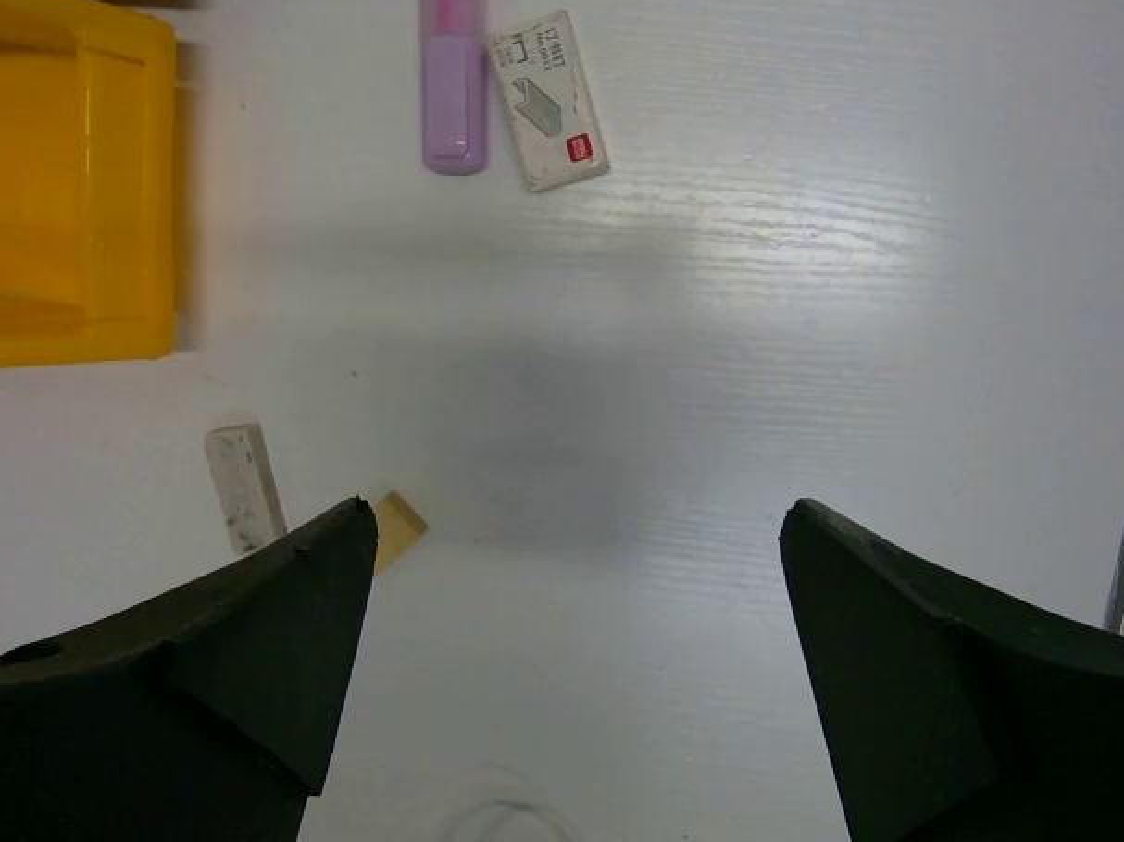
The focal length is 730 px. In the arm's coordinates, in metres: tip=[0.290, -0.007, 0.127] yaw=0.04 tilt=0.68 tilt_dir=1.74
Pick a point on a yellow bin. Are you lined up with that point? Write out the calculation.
Yellow bin: pixel (78, 69)
Spot straight below the gripper: (619, 395)
Offset right in the picture ≈ -0.178 m
Offset up in the picture ≈ 0.115 m
Picture right, in the arm's axes = (cos(yaw), sin(yaw)) = (cos(0.04), sin(0.04)) = (0.999, 0.040)
Picture up, in the arm's axes = (-sin(yaw), cos(yaw)) = (-0.040, 0.999)
Move = offset right × picture right + offset up × picture up = -0.178 × (0.999, 0.040) + 0.115 × (-0.040, 0.999) = (-0.182, 0.108) m
Target = tip + move = (0.290, -0.007) + (-0.182, 0.108) = (0.108, 0.101) m
Distance to move = √((-0.182)² + 0.108²) = 0.212 m
Lined up (within 0.02 m)? 0.212 ≥ 0.02, so no
